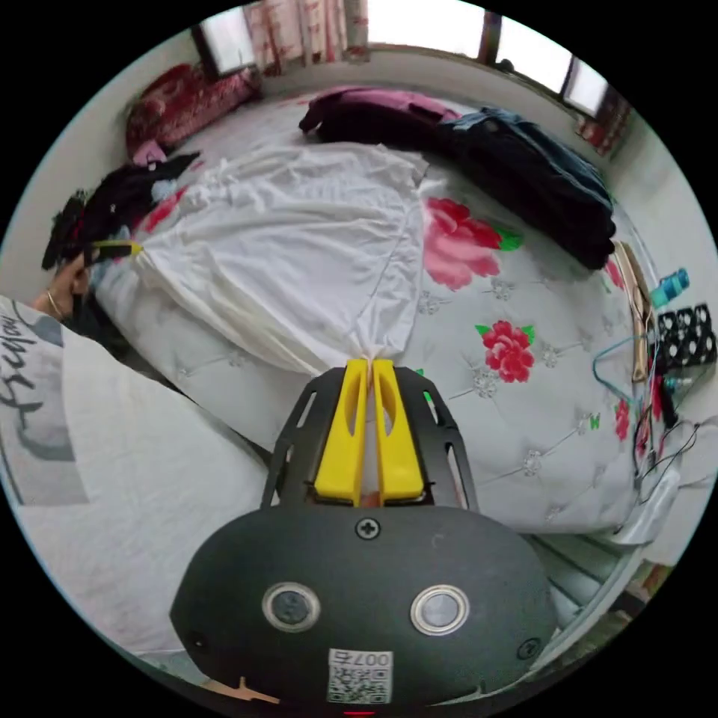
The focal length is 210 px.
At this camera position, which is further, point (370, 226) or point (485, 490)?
point (370, 226)

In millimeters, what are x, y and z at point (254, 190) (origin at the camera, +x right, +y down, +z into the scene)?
(-259, -434, 372)

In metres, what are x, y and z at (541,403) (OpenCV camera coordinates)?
(0.280, 0.057, 0.250)

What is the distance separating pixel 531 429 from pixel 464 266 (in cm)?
28.1

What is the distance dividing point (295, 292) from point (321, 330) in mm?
75

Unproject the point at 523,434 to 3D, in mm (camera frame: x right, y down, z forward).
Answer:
(240, 100, 243)

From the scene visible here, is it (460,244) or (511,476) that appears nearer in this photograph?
(511,476)

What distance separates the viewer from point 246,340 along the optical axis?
10.79 inches

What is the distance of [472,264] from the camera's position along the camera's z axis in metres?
0.31

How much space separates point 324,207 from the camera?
0.34m

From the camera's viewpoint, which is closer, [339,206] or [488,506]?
[488,506]

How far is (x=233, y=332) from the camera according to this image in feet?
0.91

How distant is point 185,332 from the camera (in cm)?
30.0

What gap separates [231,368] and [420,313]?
292 mm

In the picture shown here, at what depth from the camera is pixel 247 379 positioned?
0.914ft

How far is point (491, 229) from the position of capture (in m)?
0.32

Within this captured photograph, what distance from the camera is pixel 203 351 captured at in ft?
0.95

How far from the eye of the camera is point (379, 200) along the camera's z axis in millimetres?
344

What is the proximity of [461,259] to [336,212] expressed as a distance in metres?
0.24

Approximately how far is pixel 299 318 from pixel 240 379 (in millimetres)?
125

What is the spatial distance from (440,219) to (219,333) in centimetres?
44.9
